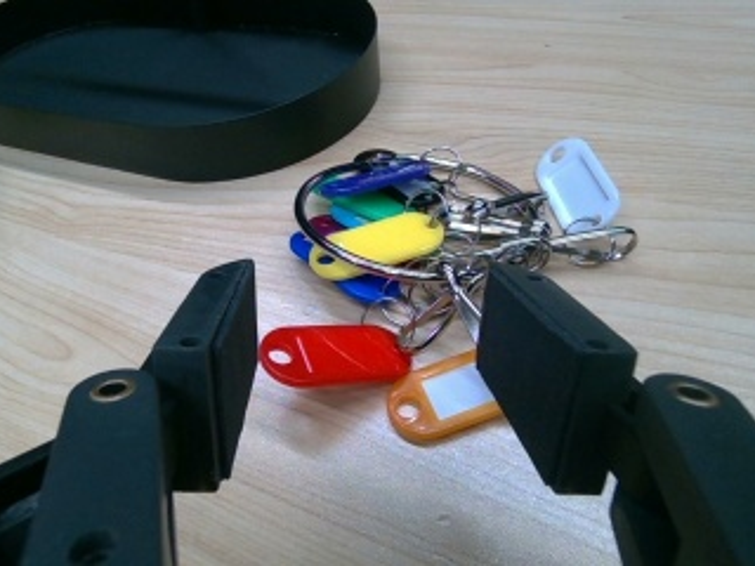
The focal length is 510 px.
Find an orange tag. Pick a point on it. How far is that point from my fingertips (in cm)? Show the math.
Where the fingertips would meet: pixel (367, 312), depth: about 11.2 cm
Orange tag: pixel (440, 402), depth: about 14.6 cm
Ahead = object depth - fingertip depth = 14.6 - 11.2 = 3.4 cm
Right of the fingertips: about 2.3 cm
Down from the fingertips: about 2.8 cm
Total distance = sqrt(ahead^2 + right^2 + down^2) = sqrt(3.4^2 + 2.3^2 + 2.8^2) = 5.0 cm
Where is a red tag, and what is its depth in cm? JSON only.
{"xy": [314, 357], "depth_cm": 14.5}
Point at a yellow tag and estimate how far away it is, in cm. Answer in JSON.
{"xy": [399, 239], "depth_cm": 17.7}
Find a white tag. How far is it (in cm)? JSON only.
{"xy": [572, 178], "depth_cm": 19.1}
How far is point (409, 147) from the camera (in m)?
0.234
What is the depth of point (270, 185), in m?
0.229
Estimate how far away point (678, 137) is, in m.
0.214
